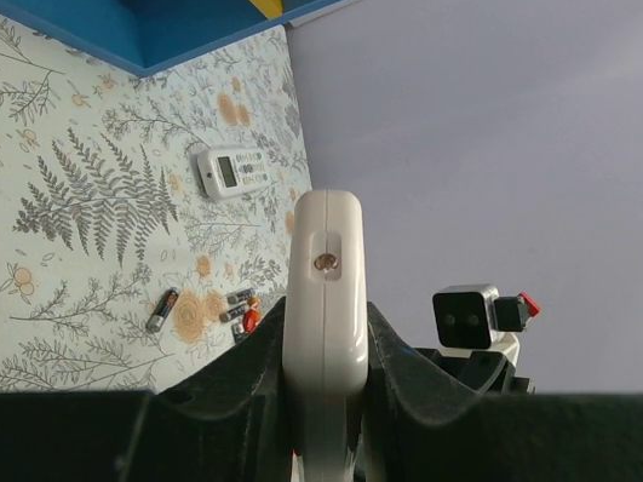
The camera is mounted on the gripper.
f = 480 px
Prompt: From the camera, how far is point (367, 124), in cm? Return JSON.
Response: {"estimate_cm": 81.2}

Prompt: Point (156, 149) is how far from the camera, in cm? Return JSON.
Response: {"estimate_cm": 41.6}

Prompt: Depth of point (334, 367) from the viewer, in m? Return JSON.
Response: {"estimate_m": 0.089}

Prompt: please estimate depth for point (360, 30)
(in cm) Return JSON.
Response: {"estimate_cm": 83.0}

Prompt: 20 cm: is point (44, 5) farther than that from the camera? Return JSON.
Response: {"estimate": true}

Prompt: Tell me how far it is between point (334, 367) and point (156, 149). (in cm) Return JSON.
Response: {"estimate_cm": 37.3}

